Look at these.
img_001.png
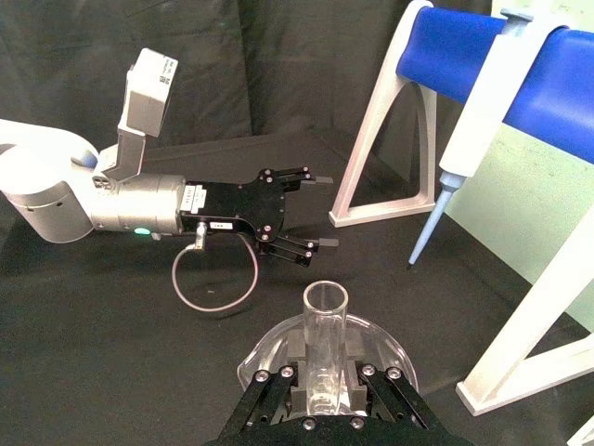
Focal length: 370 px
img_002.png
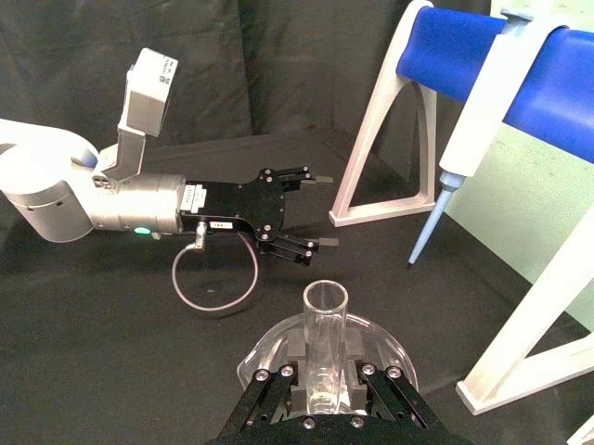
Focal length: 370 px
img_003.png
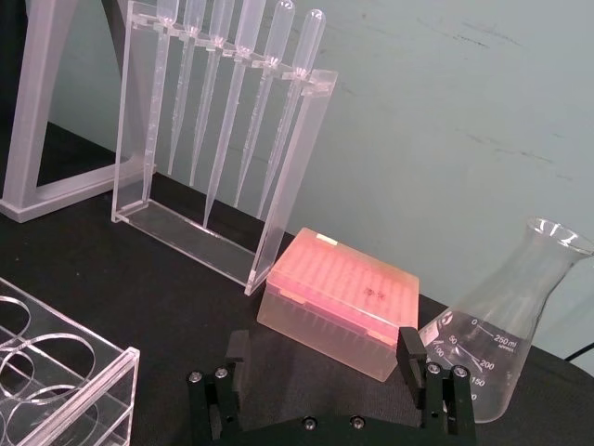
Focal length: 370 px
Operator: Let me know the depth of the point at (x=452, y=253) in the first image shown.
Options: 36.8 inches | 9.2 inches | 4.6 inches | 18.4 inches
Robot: 18.4 inches
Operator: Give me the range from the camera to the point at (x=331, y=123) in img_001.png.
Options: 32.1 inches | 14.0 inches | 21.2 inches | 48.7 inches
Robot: 32.1 inches
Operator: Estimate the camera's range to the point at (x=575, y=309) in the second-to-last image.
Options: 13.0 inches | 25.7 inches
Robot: 25.7 inches
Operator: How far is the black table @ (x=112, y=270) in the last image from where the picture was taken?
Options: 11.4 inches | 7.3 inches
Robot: 11.4 inches
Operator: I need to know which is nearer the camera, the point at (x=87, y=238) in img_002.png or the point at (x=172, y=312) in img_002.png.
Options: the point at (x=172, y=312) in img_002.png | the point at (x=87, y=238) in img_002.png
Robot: the point at (x=172, y=312) in img_002.png
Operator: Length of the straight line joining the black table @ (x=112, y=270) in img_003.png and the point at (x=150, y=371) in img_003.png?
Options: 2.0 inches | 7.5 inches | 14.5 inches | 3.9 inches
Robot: 3.9 inches
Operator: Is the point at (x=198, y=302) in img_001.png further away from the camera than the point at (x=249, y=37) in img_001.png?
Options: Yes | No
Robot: No
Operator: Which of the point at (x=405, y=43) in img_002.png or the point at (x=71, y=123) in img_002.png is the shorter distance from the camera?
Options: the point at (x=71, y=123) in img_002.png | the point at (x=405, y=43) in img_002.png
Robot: the point at (x=405, y=43) in img_002.png
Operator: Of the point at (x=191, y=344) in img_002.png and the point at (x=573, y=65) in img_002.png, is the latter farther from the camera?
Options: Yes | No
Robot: No
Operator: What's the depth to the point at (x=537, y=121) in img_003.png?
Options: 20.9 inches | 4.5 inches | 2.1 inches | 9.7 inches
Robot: 20.9 inches
